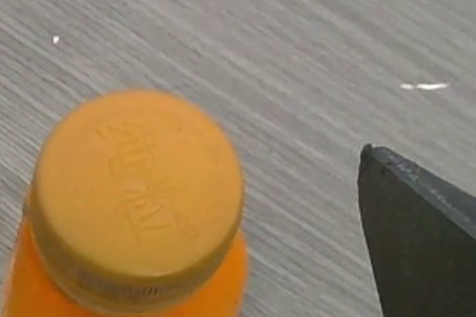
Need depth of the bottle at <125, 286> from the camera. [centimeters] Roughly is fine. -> Estimated at 11 cm.
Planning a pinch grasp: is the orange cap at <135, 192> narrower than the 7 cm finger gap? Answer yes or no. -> Yes
